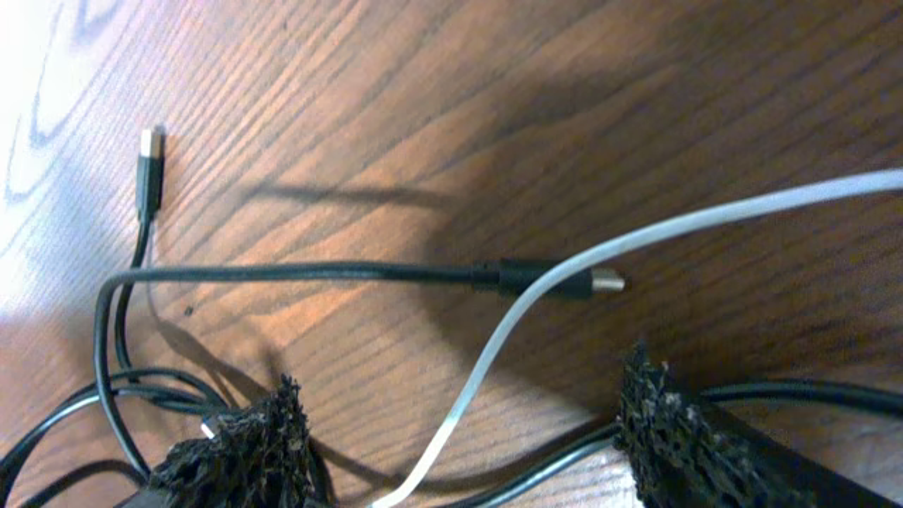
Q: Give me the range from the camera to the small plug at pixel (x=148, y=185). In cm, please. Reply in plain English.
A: The small plug at pixel (x=148, y=185) sits about 22.3 centimetres away.
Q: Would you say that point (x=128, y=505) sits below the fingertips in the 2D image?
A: Yes.
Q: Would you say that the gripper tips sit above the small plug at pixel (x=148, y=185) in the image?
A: No.
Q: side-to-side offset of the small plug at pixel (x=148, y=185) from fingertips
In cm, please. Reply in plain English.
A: I'd say 14.8 centimetres left.
